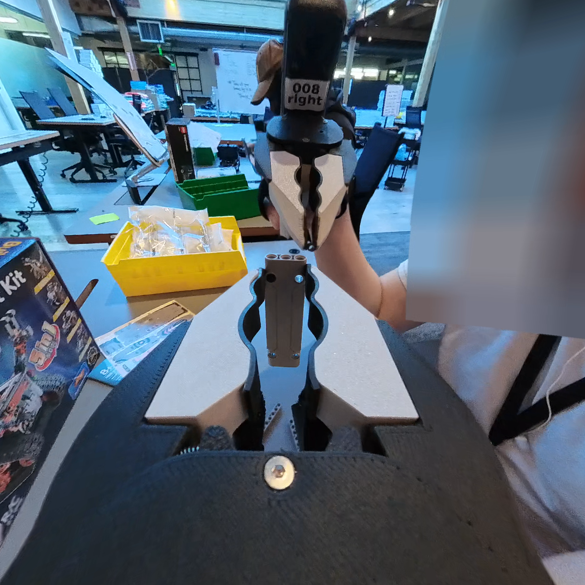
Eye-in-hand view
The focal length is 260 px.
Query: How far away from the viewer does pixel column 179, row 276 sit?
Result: 22.8 in
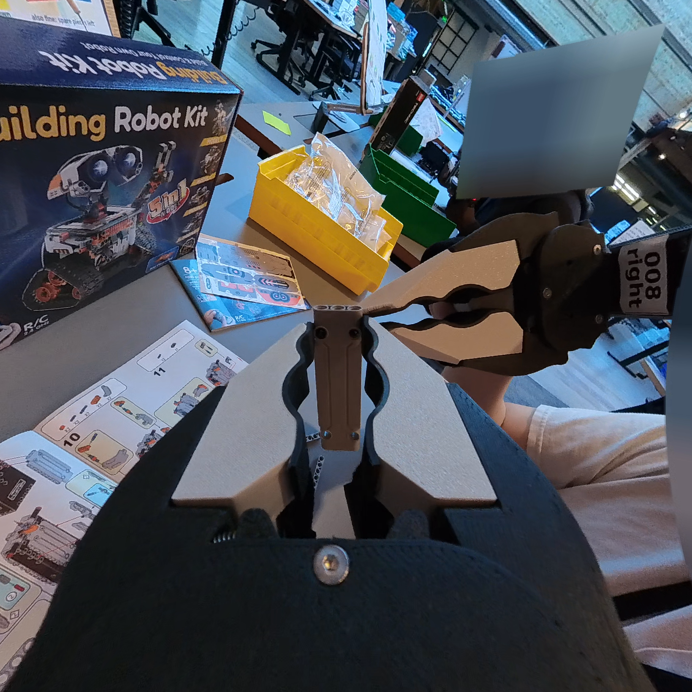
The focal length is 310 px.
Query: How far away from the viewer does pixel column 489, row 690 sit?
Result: 1.5 in
